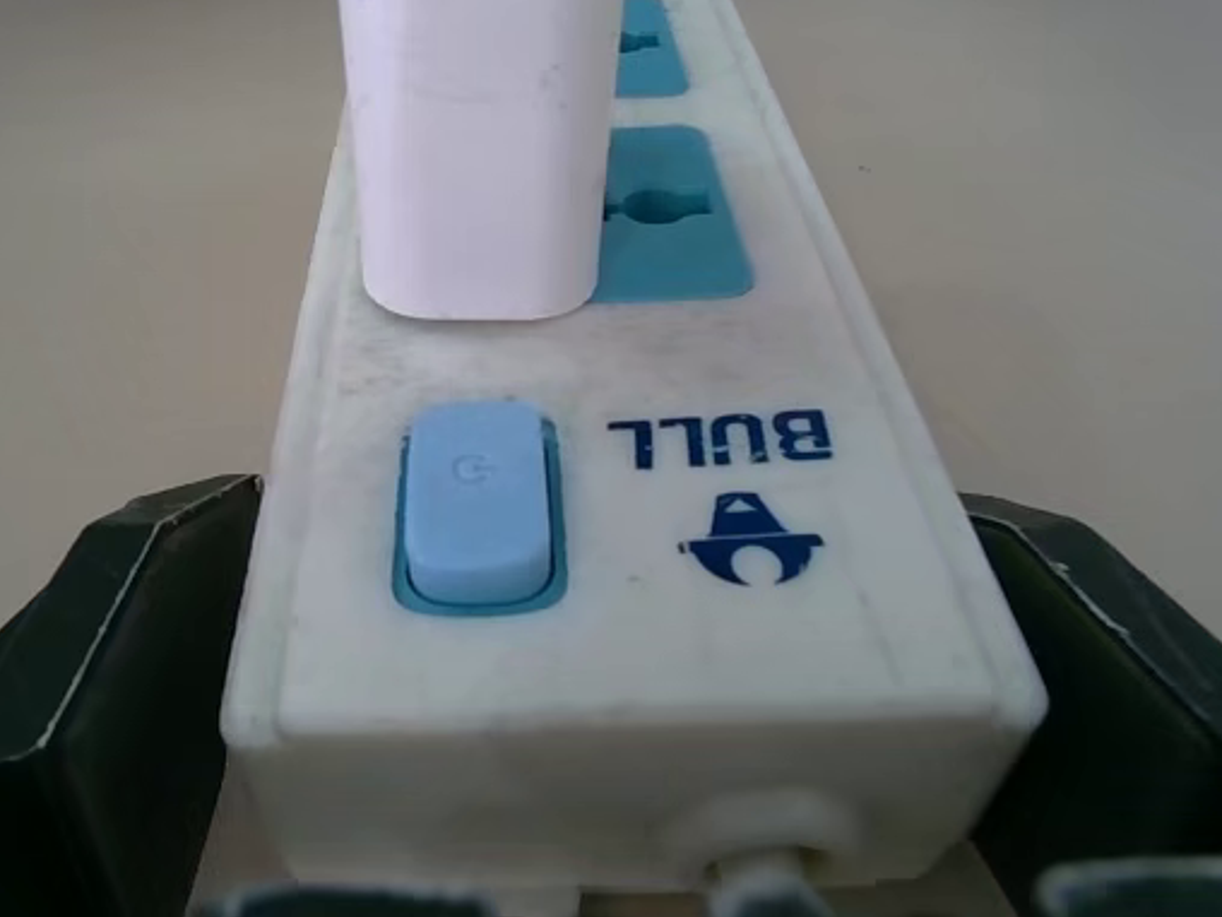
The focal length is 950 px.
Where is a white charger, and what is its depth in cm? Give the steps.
Pixel: (470, 66)
Edge pixels: (345, 79), (612, 79)
Size in the image = 612 - 345 = 267 px
True size ≈ 2.2 cm
Distance = focal length · true size / size in the image = 950 · 2.2 / 267 = 7.8 cm
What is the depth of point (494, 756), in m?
0.065
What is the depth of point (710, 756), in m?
0.065
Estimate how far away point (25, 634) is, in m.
0.066
